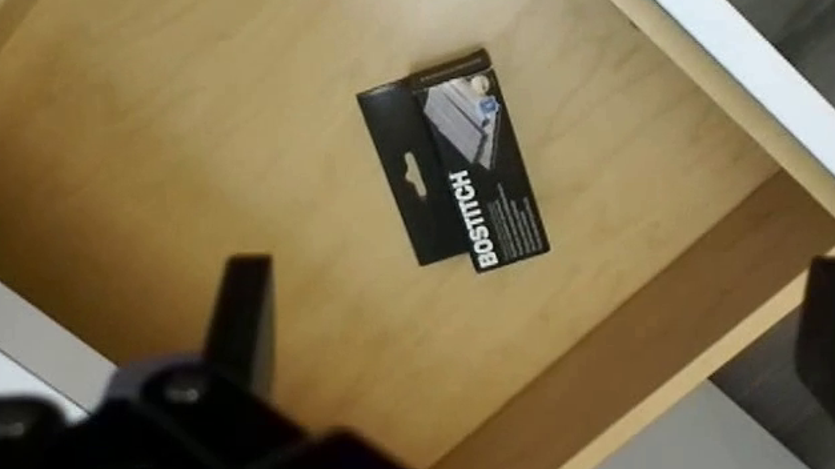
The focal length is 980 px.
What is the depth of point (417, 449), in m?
0.614
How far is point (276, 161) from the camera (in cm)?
53.3
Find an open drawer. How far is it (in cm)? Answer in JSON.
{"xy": [237, 19], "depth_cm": 50.3}
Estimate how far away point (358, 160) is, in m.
0.532
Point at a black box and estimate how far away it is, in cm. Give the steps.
Pixel: (449, 160)
Endpoints: (421, 71), (492, 269)
Size in pixels = sqrt((492 - 421)**2 + (269 - 71)**2) = 210 px
Actual size ~ 11.5 cm
Depth = focal length * actual size / size in pixels = 980 * 11.5 / 210 = 53.7 cm
